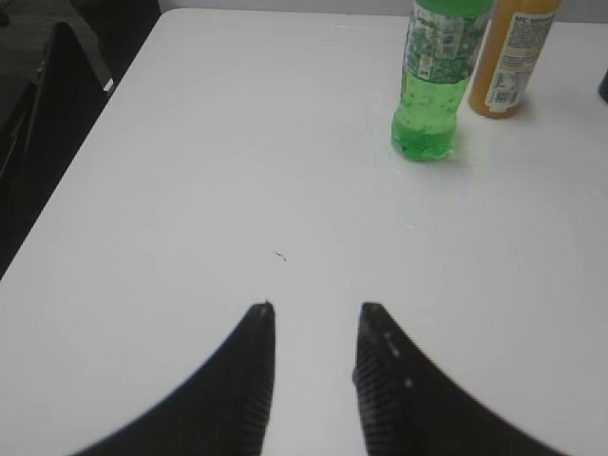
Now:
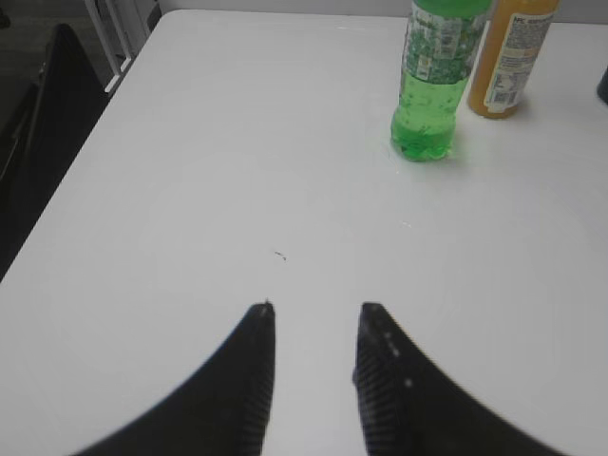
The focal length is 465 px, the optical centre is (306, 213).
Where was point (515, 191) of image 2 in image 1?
[516, 191]
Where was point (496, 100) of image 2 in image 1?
[497, 99]
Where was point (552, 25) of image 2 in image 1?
[554, 24]
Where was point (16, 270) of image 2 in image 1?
[15, 270]
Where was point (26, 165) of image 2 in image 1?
[24, 165]
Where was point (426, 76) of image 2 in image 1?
[427, 76]
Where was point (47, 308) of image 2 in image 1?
[46, 309]
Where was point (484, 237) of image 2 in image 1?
[486, 237]
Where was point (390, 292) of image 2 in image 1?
[391, 293]
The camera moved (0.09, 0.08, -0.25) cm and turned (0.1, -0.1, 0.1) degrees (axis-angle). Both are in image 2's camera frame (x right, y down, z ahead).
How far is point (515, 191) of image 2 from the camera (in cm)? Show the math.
Same point in image 1: (516, 191)
Lens distortion: small
With the camera's turn undone = (516, 191) rotated by (-0.1, 0.1, -0.1) degrees = (517, 191)
Shift in x = 517 - 515 = 2 px, too small to triangulate
Depth ≈ 44.1 cm
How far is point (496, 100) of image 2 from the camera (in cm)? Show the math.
Same point in image 1: (497, 99)
Lens distortion: small
With the camera's turn undone = (497, 99) rotated by (-0.1, 0.1, -0.1) degrees = (498, 99)
Shift in x = 498 - 496 = 2 px, too small to triangulate
Depth ≈ 48.1 cm
